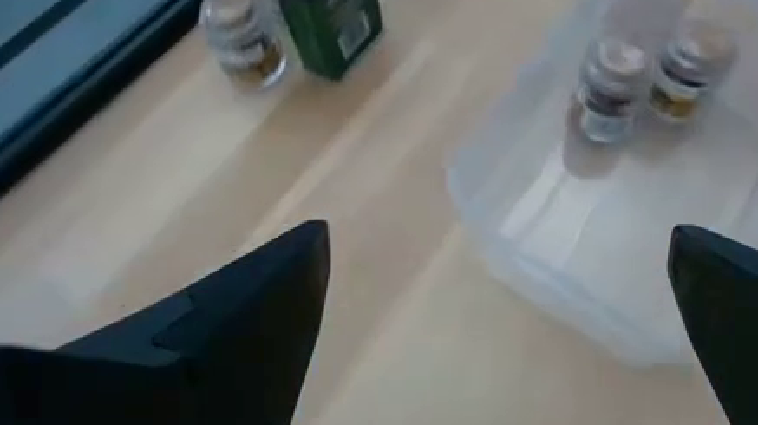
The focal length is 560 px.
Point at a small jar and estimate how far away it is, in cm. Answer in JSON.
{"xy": [243, 42], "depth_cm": 34.0}
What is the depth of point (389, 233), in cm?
31.9
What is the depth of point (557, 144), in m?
0.343
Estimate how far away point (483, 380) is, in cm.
27.8
